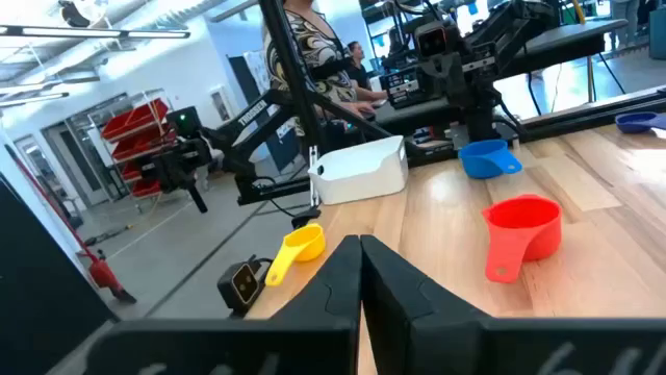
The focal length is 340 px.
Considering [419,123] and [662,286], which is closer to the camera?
[662,286]

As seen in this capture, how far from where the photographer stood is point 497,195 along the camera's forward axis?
51.5 centimetres

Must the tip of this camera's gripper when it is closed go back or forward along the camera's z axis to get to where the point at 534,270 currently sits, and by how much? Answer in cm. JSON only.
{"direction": "forward", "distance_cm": 24.1}

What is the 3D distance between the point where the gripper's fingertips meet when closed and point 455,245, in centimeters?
36.2

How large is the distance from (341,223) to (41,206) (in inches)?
111.17

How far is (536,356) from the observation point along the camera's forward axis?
3.6cm

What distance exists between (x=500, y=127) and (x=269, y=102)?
63.7 centimetres

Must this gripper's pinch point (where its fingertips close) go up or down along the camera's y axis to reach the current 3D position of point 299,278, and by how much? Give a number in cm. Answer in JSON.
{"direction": "down", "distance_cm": 10.7}

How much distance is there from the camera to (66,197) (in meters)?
4.461

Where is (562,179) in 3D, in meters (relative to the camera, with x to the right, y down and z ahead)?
(0.348, -0.014, 0.500)

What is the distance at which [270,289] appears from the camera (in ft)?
1.557

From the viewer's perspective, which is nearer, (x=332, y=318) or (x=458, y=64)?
(x=332, y=318)

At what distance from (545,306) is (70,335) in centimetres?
252.9

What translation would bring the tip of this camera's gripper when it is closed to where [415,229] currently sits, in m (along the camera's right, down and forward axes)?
(0.117, 0.041, 0.391)

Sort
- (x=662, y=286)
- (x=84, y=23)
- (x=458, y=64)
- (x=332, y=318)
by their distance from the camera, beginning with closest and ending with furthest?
(x=332, y=318), (x=662, y=286), (x=458, y=64), (x=84, y=23)

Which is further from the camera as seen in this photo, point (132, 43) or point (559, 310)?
point (132, 43)

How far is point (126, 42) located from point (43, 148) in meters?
1.772

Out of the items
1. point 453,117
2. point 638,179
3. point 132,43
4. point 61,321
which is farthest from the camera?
point 132,43

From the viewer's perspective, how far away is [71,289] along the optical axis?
7.046ft

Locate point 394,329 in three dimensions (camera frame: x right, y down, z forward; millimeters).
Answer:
(13, 29, 69)

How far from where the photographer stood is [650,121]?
0.542m

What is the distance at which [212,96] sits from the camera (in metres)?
4.726

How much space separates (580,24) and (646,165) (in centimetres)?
76.5

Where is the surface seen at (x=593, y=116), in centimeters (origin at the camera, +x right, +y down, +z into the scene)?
(52.4, -14.5, 66.3)

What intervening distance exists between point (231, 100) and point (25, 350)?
378.0cm

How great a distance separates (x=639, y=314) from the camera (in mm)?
270

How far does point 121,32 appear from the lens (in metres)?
4.300
